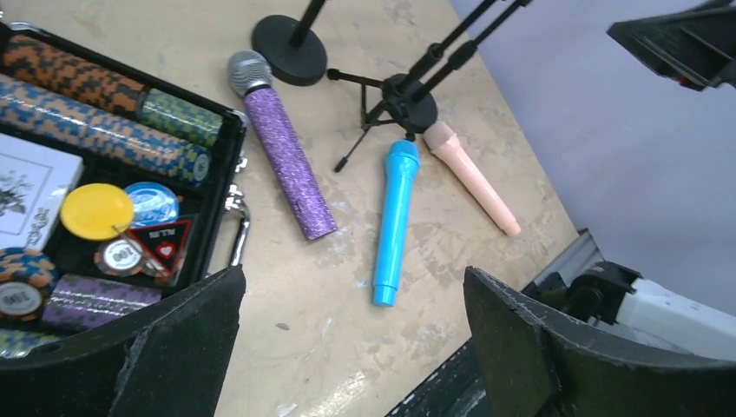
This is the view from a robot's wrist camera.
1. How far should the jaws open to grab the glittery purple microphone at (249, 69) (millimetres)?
I'd say 41 millimetres.
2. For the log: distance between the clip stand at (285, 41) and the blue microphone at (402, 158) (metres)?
Somewhere around 0.226 metres.
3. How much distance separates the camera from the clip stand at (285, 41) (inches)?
About 19.9 inches from the camera.
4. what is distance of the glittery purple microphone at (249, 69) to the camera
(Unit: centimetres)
About 42.3 centimetres from the camera.
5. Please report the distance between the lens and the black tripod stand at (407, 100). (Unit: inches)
24.0 inches, roughly.
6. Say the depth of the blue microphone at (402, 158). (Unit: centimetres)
Roughly 51.6 centimetres from the viewpoint.
